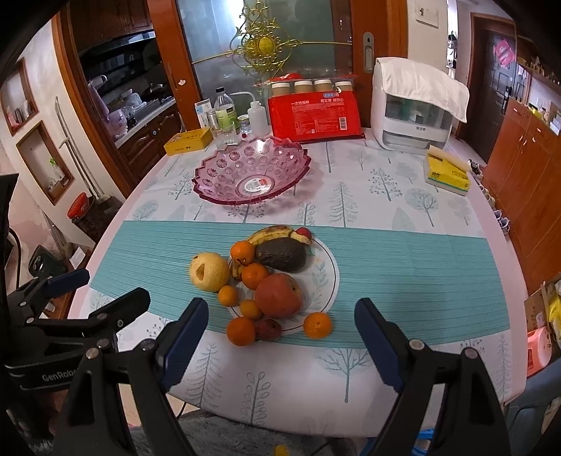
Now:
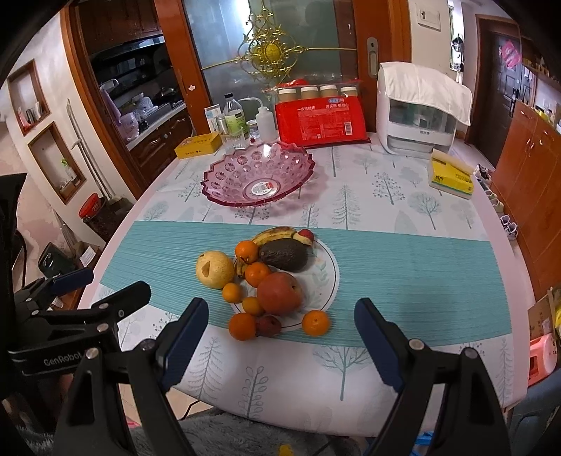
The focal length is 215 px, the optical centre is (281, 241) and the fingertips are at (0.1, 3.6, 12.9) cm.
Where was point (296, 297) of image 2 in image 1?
[297, 299]
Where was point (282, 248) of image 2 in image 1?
[279, 248]
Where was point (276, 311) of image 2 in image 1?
[275, 314]
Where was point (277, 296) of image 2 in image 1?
[276, 299]
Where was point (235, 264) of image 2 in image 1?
[230, 265]
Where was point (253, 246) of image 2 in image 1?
[249, 246]
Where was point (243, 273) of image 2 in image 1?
[239, 275]
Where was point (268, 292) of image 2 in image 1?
[266, 294]
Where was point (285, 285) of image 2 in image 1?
[285, 287]
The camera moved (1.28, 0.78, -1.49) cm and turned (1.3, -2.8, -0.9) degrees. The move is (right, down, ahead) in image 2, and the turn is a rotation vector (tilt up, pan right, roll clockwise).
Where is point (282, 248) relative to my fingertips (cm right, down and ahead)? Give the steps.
Same point in image 1: (279, 248)
Lens distortion: small
With the camera's turn undone = (279, 248) rotated by (-1.3, 2.8, 0.9) degrees = (289, 253)
Disparity in x = 289 - 282 = 7 px, too small to triangulate
Depth by eye ≈ 34.8 cm
Right of the camera = (x - centre x) * depth / focal length = (282 - 281) * 34.8 / 215 = 0.2 cm
Down from the camera = (y - centre y) * depth / focal length = (248 - 241) * 34.8 / 215 = 1.1 cm
Offset = (right, down, depth) - fingertips = (0.2, 1.1, 34.8) - (0.1, 3.6, 12.9) = (0.1, -2.5, 21.9) cm
Between the fingers? no
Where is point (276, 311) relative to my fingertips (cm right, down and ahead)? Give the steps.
Same point in image 1: (275, 314)
Lens distortion: small
With the camera's turn undone = (275, 314) rotated by (-1.3, 2.8, 0.9) degrees = (284, 319)
Disparity in x = 284 - 276 = 8 px, too small to triangulate
Depth by eye ≈ 30.1 cm
Right of the camera ≈ -0.7 cm
Down from the camera ≈ 10.2 cm
Offset = (right, down, depth) - fingertips = (-0.7, 10.2, 30.1) - (0.1, 3.6, 12.9) = (-0.8, 6.6, 17.2) cm
Between the fingers? no
